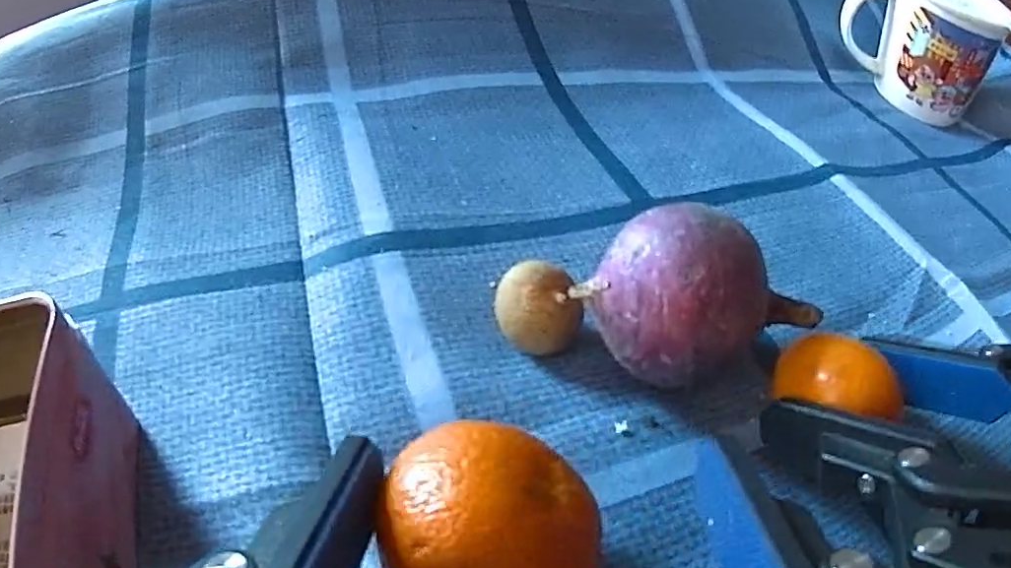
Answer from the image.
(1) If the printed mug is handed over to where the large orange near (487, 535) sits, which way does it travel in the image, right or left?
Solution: Left
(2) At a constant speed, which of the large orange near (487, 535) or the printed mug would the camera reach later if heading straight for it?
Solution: The printed mug
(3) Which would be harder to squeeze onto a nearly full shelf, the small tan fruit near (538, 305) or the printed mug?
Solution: The printed mug
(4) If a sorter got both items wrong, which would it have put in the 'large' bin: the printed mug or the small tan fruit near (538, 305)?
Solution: The small tan fruit
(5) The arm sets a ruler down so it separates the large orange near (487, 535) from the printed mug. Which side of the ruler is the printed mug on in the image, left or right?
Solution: Right
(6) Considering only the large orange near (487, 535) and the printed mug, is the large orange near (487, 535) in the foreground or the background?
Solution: The foreground
